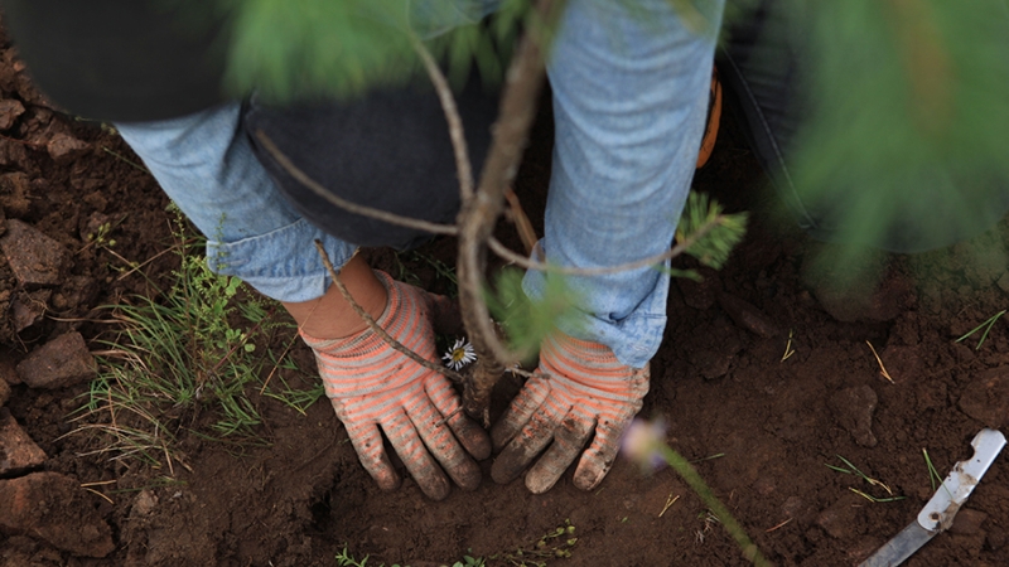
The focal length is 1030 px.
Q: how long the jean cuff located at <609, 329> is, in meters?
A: 0.118 meters end to end.
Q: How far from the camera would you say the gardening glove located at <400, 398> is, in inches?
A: Estimated at 37.8 inches.
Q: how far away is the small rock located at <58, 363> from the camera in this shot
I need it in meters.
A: Roughly 0.960 meters from the viewpoint.
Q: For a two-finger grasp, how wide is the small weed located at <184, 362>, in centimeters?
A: It's about 17.4 centimeters across.
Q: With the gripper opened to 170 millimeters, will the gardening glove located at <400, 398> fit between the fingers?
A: Yes
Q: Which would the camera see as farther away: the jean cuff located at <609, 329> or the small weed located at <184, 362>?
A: I'd go with the small weed.
